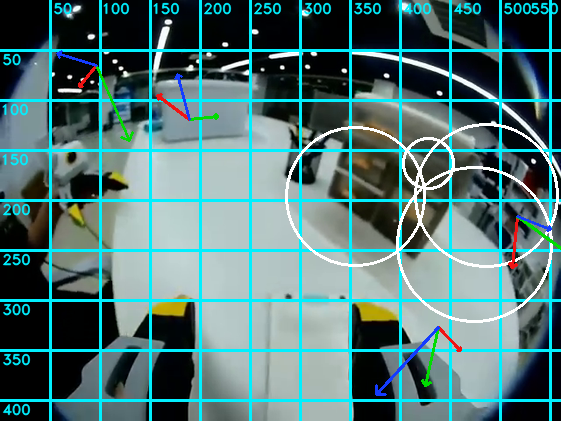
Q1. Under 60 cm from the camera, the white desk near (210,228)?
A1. yes

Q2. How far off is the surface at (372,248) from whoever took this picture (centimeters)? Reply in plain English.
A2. The camera is 27.2 cm from the surface at (372,248).

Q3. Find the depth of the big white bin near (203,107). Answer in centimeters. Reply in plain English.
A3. I'd estimate 56.3 cm.

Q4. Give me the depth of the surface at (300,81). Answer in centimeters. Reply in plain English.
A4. It's about 468.2 cm away.

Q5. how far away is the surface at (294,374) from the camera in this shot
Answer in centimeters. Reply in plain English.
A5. Close to 10.6 cm.

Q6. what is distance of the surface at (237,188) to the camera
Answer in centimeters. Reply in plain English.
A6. The surface at (237,188) sits about 36.2 cm away.

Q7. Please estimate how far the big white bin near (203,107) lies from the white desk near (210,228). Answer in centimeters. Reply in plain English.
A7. Roughly 54.9 cm in a straight line.

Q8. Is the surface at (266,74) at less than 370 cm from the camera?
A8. no

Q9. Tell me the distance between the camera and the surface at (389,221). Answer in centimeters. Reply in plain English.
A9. 27.8 cm or so.

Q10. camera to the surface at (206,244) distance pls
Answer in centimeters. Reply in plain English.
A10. About 22.8 cm from the camera.

